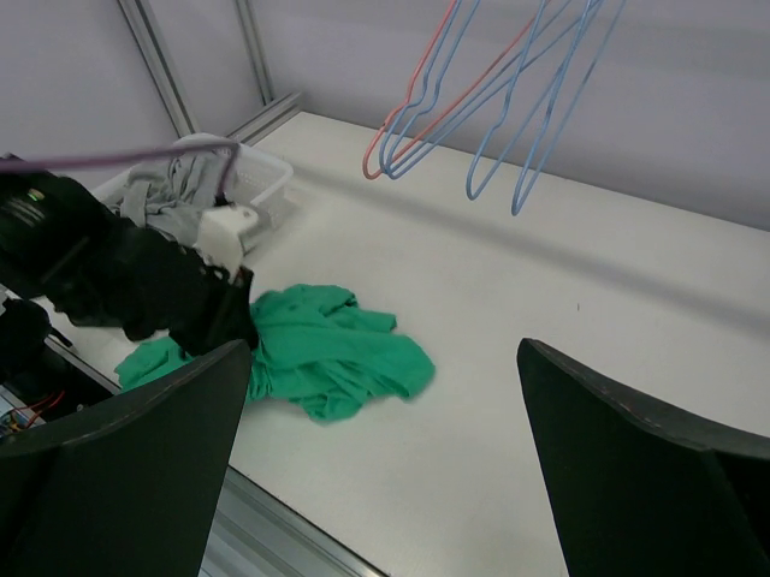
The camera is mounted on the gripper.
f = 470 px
**Question:** How far are the gripper fingertips from the cloth at (330, 355) in cm? Return JSON.
**Answer:** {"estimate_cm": 42.1}

